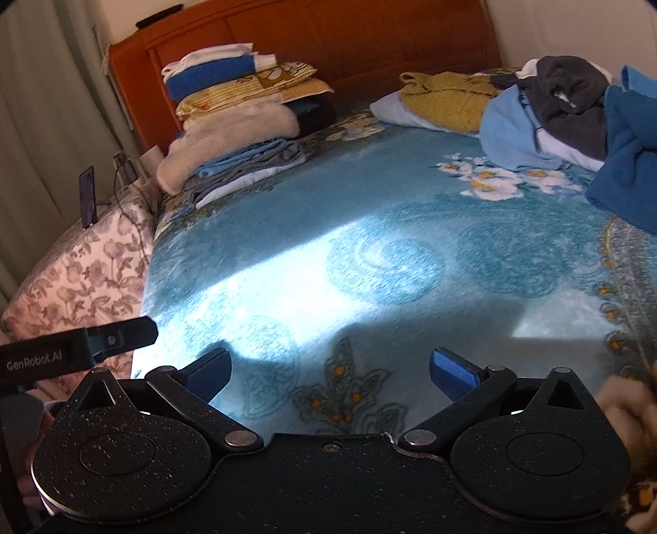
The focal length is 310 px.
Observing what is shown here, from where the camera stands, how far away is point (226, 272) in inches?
13.89

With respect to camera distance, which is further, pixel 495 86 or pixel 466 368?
pixel 495 86

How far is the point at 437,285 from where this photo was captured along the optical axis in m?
0.237

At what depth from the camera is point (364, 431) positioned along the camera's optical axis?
159 millimetres

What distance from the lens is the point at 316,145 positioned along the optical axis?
731mm

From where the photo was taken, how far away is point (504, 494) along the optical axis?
36mm

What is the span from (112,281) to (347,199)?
0.626 meters

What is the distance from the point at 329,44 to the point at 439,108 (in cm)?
70.7

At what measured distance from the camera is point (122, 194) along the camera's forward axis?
676mm

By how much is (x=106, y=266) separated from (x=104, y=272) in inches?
0.76

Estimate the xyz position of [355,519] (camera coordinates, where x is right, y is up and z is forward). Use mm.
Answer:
(3, -38, 37)

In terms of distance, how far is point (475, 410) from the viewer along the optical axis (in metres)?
0.065

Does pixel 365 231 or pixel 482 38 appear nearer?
pixel 365 231

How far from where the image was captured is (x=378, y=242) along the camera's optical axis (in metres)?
0.309

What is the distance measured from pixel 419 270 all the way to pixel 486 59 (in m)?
1.603

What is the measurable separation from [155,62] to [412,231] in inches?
40.87

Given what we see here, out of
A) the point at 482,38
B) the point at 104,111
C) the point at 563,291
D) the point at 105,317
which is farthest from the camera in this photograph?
the point at 482,38

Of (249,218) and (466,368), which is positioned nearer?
(466,368)

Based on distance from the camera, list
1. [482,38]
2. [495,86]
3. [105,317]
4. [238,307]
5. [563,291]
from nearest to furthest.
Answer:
1. [563,291]
2. [238,307]
3. [495,86]
4. [105,317]
5. [482,38]

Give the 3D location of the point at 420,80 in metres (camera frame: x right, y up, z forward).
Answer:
(0.176, 0.393, 0.511)

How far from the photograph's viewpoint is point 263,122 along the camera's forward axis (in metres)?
0.561

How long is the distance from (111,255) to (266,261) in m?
0.528

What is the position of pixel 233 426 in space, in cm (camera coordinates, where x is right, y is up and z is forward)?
(-2.2, -3.4, 6.0)
